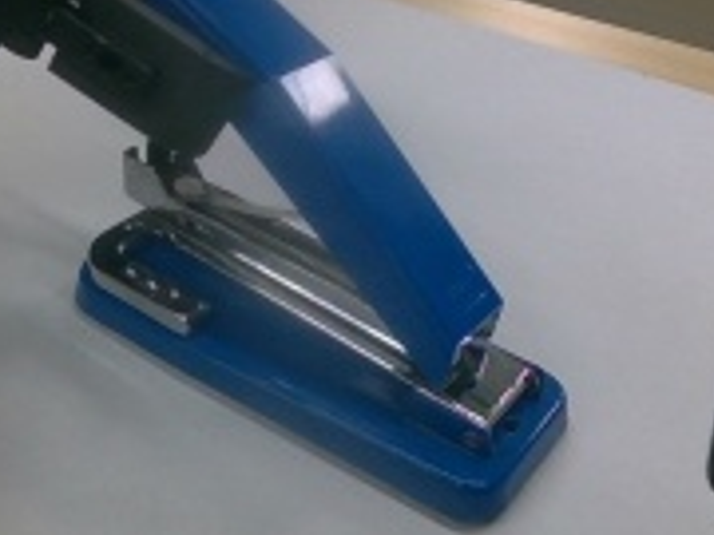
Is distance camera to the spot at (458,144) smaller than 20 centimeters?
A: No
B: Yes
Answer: A
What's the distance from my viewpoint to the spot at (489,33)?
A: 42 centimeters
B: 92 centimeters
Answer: A
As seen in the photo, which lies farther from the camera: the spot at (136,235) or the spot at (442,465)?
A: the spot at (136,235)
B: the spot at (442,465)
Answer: A
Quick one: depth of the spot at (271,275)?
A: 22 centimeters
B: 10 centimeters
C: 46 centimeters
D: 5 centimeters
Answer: A
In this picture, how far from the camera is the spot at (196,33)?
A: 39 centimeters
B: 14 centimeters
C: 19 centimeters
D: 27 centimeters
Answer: C
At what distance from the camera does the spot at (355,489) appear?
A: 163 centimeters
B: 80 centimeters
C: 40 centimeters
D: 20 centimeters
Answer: D
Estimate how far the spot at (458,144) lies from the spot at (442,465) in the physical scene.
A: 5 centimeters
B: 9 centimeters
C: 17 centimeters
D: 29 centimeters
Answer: C
